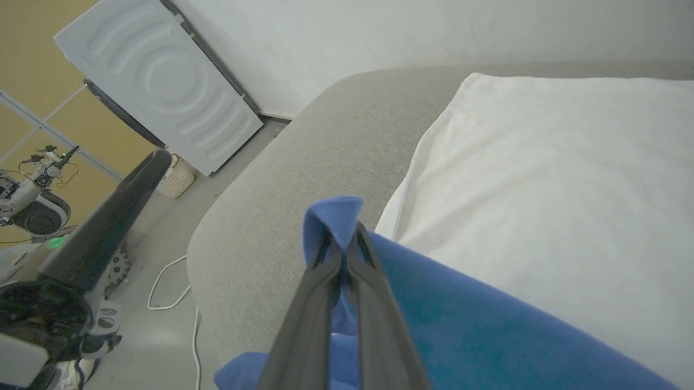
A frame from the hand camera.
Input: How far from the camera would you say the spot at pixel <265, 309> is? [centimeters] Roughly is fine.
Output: Estimated at 27 centimeters.
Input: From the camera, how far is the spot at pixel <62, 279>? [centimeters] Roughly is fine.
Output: It's roughly 12 centimeters from the lens.
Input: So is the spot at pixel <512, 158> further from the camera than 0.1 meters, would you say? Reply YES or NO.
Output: YES
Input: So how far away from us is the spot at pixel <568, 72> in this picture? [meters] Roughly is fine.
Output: It's 0.25 meters away.
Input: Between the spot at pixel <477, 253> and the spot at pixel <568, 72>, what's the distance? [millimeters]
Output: Around 215 millimeters.
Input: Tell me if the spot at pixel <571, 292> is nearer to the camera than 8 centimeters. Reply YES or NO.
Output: NO
